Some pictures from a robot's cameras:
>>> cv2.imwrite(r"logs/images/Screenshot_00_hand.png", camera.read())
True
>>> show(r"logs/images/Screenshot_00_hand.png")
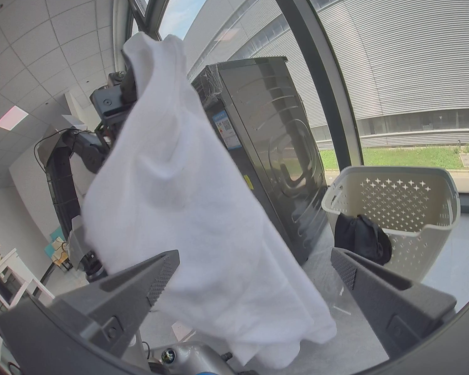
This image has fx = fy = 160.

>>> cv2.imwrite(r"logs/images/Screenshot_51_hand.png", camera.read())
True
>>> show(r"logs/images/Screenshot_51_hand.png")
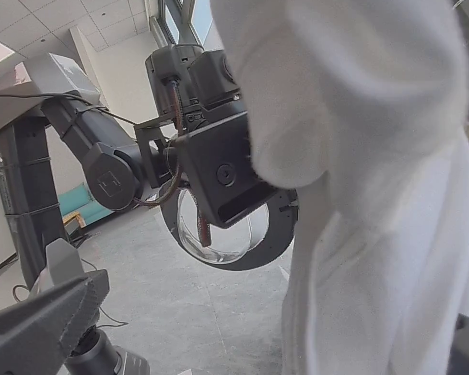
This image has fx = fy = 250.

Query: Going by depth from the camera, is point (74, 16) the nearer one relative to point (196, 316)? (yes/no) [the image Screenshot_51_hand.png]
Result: No
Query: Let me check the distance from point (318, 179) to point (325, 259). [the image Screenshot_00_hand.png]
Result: 0.380 metres
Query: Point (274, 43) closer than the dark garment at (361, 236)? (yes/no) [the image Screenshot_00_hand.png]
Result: No
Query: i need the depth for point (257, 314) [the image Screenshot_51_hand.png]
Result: 0.960 metres
